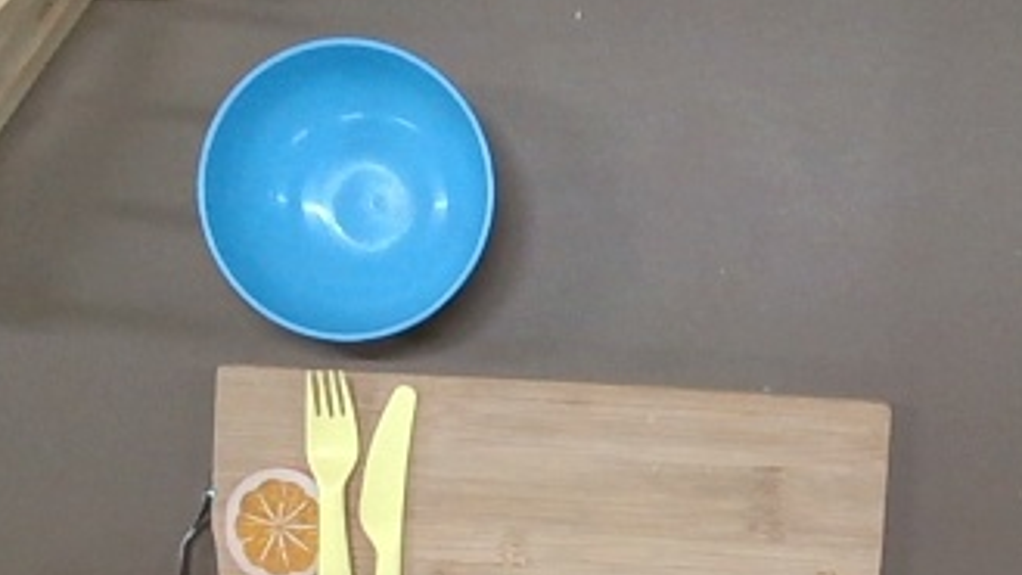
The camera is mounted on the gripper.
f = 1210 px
Could a parallel gripper set to 20cm close around the blue bowl at pixel (349,194)? (yes/no)
Yes
How far is the yellow knife at pixel (383,489) from where the picture was taken?
58.3cm
how far away is the blue bowl at pixel (349,194) from the camera in this shot
57.4cm
